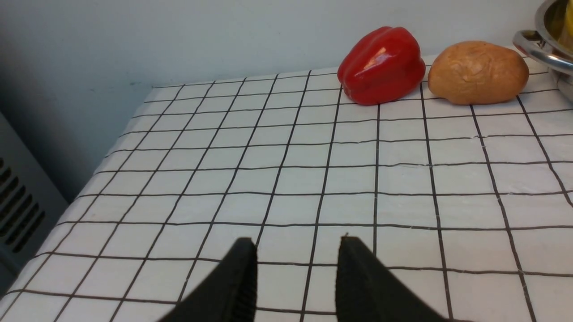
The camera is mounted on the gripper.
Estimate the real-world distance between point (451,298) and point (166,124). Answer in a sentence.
A string stretched from point (451,298) to point (166,124) would measure 373 millimeters.
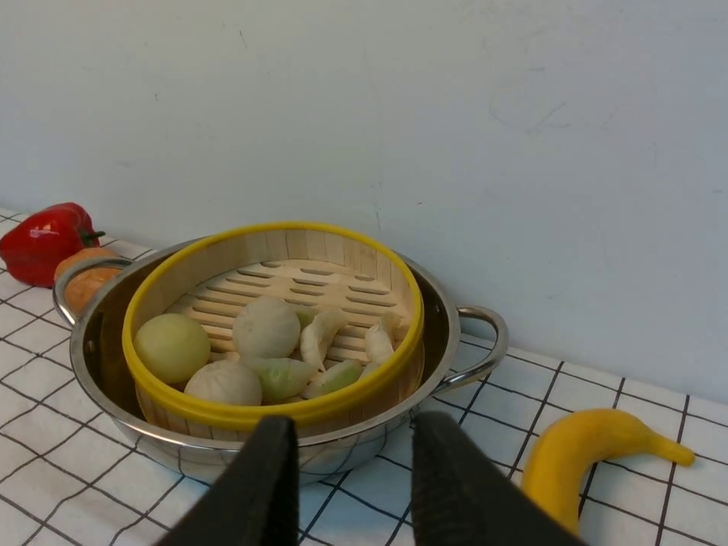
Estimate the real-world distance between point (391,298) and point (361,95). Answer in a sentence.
A string stretched from point (391,298) to point (361,95) would measure 165 millimeters.
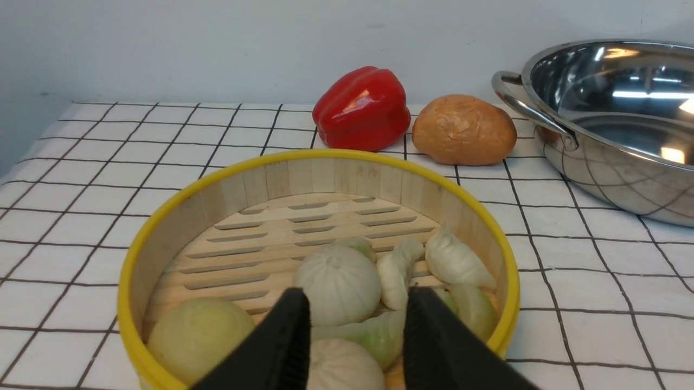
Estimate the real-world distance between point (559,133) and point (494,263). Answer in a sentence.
A string stretched from point (559,133) to point (494,263) would measure 156 millimeters.
